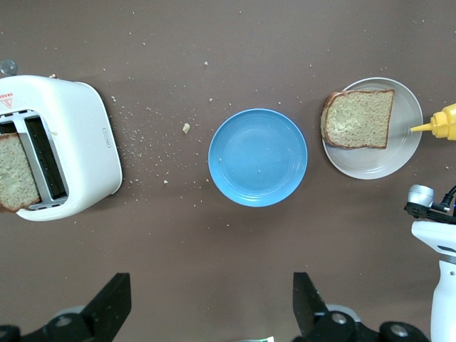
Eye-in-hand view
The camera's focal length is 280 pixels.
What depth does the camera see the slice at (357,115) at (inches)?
20.5
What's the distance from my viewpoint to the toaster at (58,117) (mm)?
402
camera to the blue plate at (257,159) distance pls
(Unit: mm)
568
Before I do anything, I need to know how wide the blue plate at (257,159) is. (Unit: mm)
196
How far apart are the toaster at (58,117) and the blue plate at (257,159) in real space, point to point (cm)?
35.5
